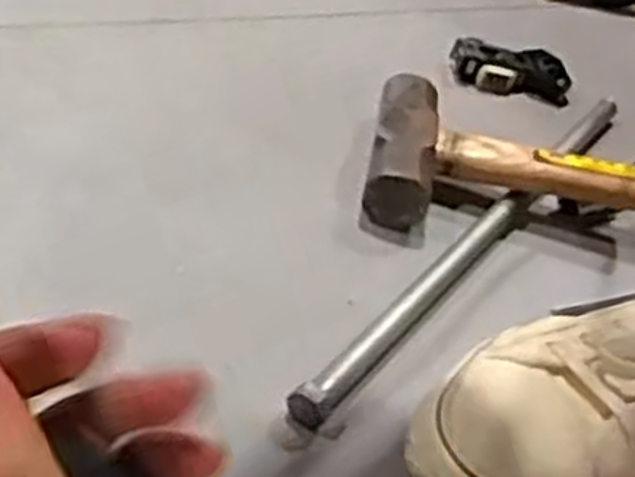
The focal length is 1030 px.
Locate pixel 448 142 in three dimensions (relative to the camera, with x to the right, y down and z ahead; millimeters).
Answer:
(78, -57, 605)

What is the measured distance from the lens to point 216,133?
617 mm

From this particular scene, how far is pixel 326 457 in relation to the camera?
45.7 centimetres

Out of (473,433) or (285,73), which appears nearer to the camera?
(473,433)

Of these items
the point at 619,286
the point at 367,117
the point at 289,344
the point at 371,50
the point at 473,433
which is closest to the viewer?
the point at 473,433

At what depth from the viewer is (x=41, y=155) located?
56.7 cm

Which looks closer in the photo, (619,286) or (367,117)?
(619,286)

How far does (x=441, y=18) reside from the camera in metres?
0.79

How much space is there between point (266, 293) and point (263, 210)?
64 millimetres

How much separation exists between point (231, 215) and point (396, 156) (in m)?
0.10

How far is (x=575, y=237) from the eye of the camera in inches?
24.24

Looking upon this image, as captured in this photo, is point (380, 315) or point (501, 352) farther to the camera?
point (380, 315)

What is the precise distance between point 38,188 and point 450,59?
1.046 feet

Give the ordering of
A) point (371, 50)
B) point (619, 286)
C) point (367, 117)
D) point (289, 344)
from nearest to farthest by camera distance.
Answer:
point (289, 344) < point (619, 286) < point (367, 117) < point (371, 50)

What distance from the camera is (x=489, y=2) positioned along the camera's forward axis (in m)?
0.83

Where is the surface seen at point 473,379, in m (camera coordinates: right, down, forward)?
(0.070, 0.062, 0.465)

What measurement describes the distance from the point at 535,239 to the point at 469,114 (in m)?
0.14

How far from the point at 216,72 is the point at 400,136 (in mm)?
160

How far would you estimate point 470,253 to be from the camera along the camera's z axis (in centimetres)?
57.2

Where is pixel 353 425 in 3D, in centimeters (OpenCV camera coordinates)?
(1.7, 8.3, 47.3)

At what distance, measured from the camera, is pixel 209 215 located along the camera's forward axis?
557mm

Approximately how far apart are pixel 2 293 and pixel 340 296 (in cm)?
16.6

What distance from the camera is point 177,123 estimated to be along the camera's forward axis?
62.1 centimetres
